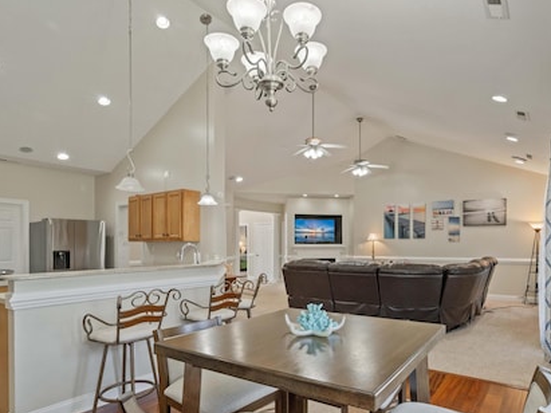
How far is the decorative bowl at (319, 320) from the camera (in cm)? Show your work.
Edge pixels: (285, 319), (345, 320)
Physical span ≈ 27.9 cm
Span in pixels = √((345 - 285)² + (320 - 319)²) = 60 px
Focal length ≈ 360 px
Depth = focal length · physical span / span in pixels = 360 · 27.9 / 60 = 167.4 cm
